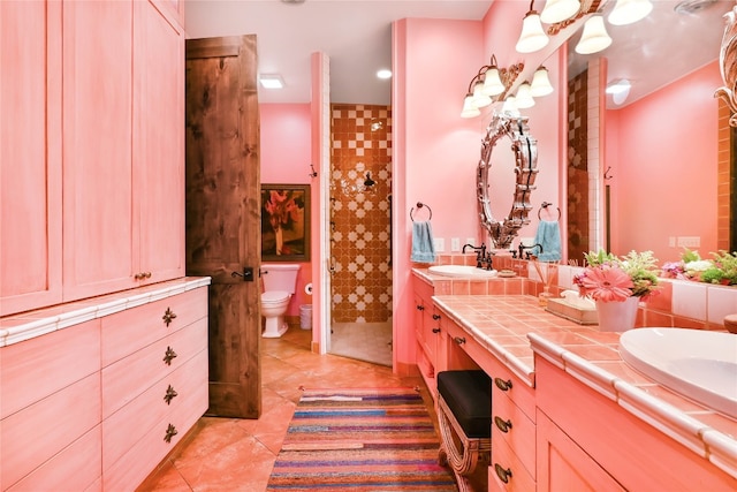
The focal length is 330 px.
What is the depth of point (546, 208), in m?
1.925
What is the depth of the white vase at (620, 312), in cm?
106.1
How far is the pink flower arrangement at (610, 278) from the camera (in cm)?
103.9
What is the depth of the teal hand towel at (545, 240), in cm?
185.4
